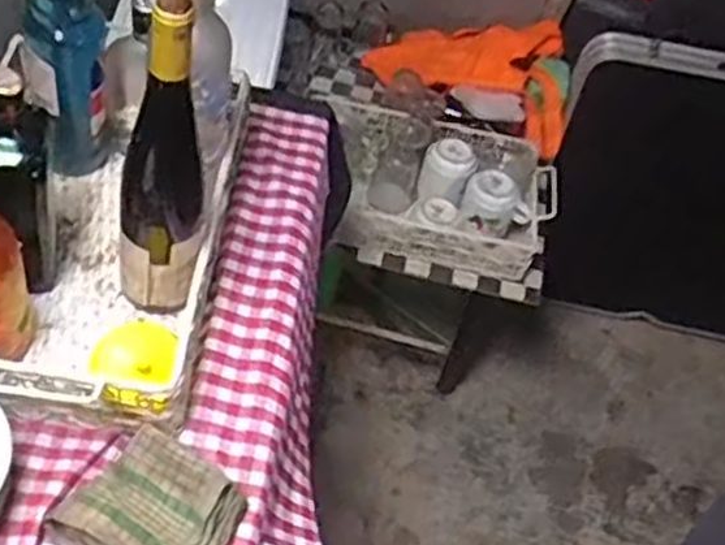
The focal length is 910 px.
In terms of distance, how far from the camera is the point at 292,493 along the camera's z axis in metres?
0.846

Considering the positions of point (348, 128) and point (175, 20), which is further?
point (348, 128)

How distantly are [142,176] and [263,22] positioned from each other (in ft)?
2.575

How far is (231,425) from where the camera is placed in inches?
31.31

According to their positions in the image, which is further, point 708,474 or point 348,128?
point 708,474

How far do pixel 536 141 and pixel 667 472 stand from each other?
726 millimetres

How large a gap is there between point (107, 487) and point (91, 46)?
0.412 meters

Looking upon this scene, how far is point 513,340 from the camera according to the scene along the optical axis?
192.5 cm

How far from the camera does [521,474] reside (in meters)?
1.771

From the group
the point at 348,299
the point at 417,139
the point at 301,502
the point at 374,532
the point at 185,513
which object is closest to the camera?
the point at 185,513

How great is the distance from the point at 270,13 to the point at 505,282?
1.895 feet

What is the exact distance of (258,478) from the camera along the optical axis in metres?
0.779

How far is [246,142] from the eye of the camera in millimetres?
1025

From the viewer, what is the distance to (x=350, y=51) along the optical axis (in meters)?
1.717

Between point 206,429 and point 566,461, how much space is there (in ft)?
3.851

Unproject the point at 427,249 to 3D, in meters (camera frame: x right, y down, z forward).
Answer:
(0.102, -0.037, 1.439)

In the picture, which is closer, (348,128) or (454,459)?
(348,128)

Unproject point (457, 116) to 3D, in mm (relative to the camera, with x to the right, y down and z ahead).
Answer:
(160, -264, 1547)

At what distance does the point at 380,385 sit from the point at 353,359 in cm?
7.6

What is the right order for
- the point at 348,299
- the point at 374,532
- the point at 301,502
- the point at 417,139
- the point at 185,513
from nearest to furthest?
the point at 185,513
the point at 301,502
the point at 417,139
the point at 374,532
the point at 348,299

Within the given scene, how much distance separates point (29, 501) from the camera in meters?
0.717

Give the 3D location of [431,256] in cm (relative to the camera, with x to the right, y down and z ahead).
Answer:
(10.9, -2.5, 145.3)

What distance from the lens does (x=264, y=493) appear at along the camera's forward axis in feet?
2.546
